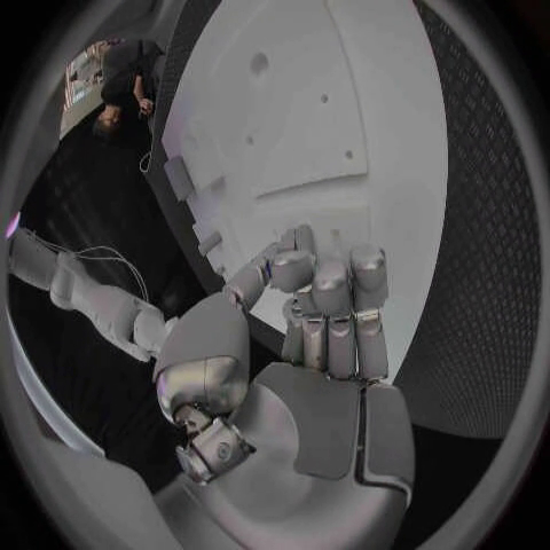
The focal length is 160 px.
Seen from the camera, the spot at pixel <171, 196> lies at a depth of 34.9 cm.
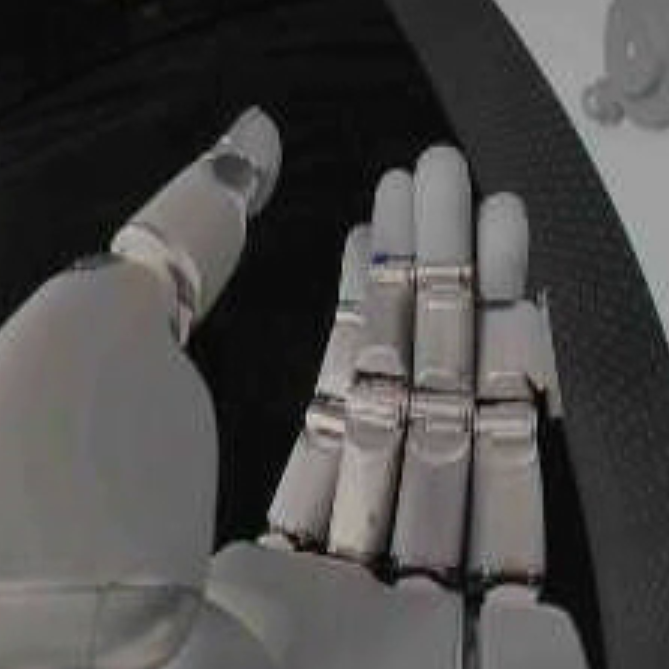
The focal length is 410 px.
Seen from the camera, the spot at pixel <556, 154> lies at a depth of 28.6 cm.
